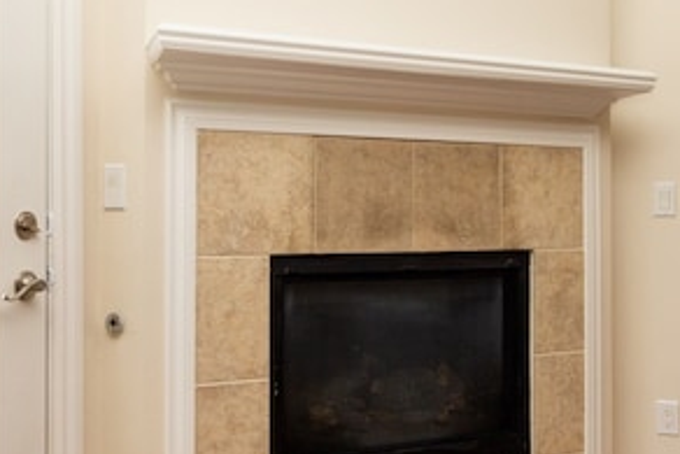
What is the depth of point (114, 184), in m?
1.648
